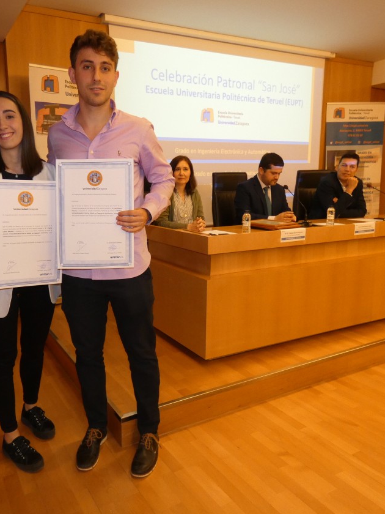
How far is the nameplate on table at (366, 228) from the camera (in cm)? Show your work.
Opposite edges: (354, 229), (375, 226)
True size across the line of sight ≈ 15.2 cm
Size in pixels = √((375 - 354)² + (229 - 226)²) = 21 px
Focal length ≈ 390 px
Depth = focal length · true size / size in pixels = 390 · 15.2 / 21 = 282.3 cm
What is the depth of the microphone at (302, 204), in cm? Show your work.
Opposite edges: (305, 184), (297, 221)
True size across the line of sight ≈ 26.0 cm
Size in pixels = √((305 - 297)² + (221 - 184)²) = 38 px
Depth = focal length · true size / size in pixels = 390 · 26.0 / 38 = 266.8 cm
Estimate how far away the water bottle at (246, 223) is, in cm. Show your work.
Opposite edges: (246, 211), (246, 233)
True size across the line of sight ≈ 13.6 cm
Size in pixels = 233 - 211 = 22 px
Depth = focal length · true size / size in pixels = 390 · 13.6 / 22 = 241.1 cm
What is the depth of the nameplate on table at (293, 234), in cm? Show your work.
Opposite edges: (280, 236), (305, 233)
True size across the line of sight ≈ 16.0 cm
Size in pixels = √((305 - 280)² + (236 - 233)²) = 25 px
Depth = focal length · true size / size in pixels = 390 · 16.0 / 25 = 249.6 cm
